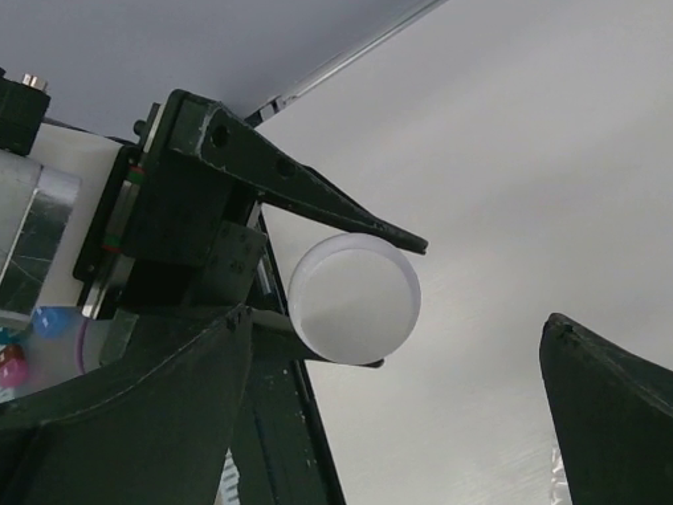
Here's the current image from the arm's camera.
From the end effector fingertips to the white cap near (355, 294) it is 2.8 cm.
